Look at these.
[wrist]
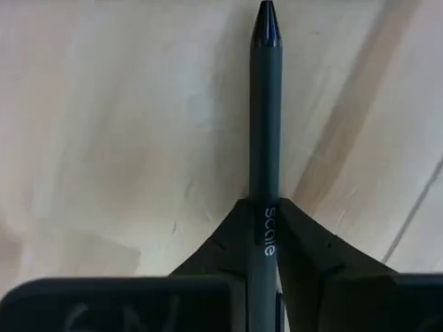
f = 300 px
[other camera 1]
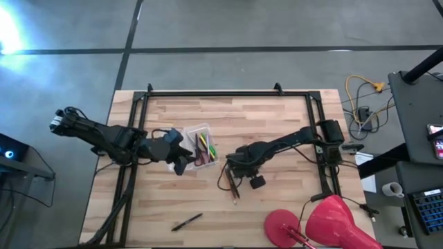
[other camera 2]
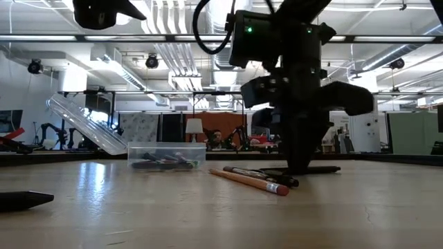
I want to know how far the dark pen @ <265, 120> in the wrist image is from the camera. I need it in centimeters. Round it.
roughly 8 cm
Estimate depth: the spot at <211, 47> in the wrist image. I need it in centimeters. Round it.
roughly 8 cm
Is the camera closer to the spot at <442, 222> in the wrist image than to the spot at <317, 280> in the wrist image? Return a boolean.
false
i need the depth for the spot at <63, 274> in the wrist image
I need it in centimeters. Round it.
roughly 10 cm
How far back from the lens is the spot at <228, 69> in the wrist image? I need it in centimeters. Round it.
roughly 8 cm
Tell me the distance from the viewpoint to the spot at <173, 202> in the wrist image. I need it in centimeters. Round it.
roughly 9 cm
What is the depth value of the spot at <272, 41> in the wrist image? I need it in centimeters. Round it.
roughly 7 cm
